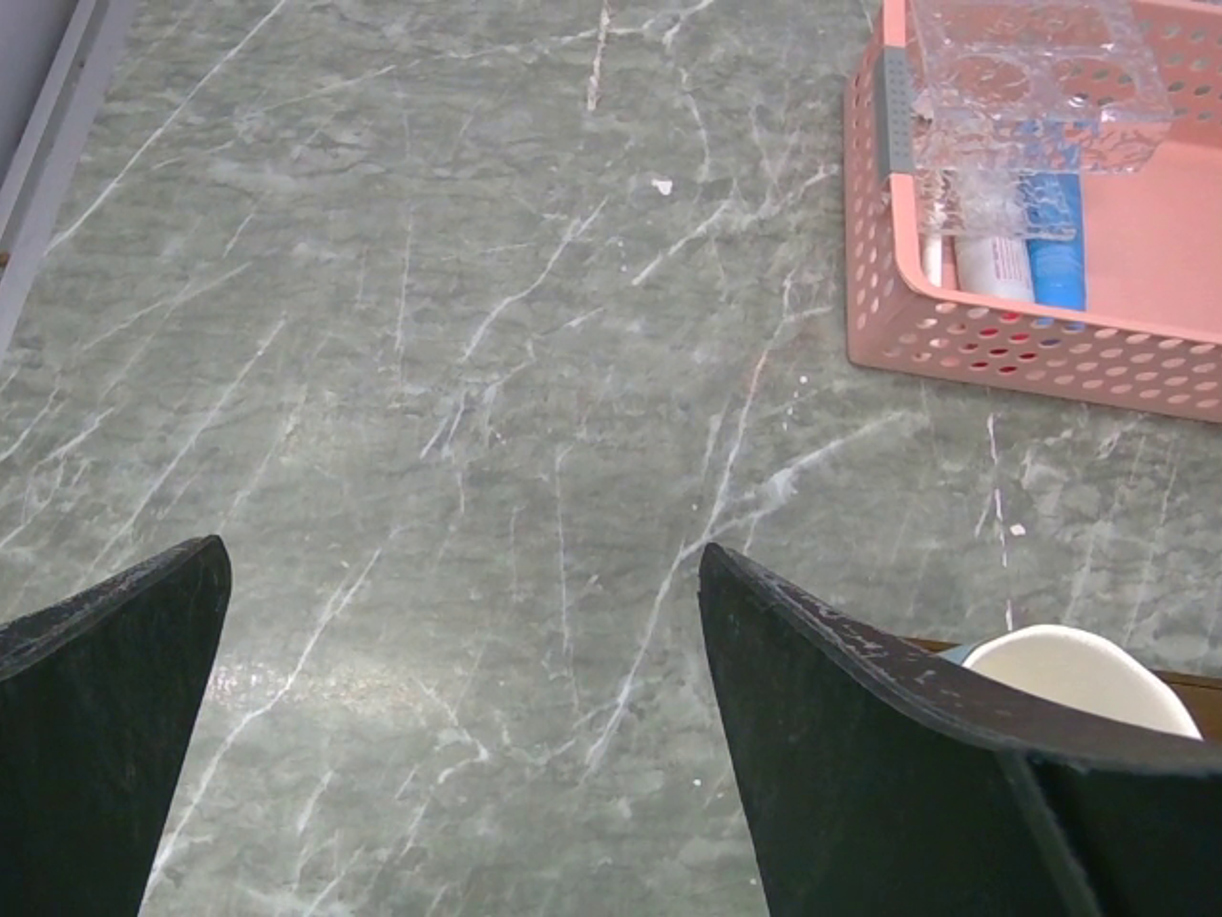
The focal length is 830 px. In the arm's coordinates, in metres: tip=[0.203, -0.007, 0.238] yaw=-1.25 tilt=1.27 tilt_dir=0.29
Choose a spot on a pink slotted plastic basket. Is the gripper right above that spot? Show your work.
Pink slotted plastic basket: pixel (1184, 342)
Where the gripper would land: (433, 700)
Offset right in the image ≈ 0.328 m
Offset up in the image ≈ 0.149 m
Image right, in the arm's axes = (cos(yaw), sin(yaw)) = (cos(-1.25), sin(-1.25)) = (0.315, -0.949)
Image up, in the arm's axes = (-sin(yaw), cos(yaw)) = (0.949, 0.315)
Move = offset right × image right + offset up × image up = 0.328 × (0.315, -0.949) + 0.149 × (0.949, 0.315) = (0.245, -0.264) m
Goal = tip + move = (0.203, -0.007) + (0.245, -0.264) = (0.448, -0.271) m
Length of the move = √(0.245² + (-0.264)²) = 0.360 m
Lined up (within 0.02 m)? 0.360 ≥ 0.02, so no
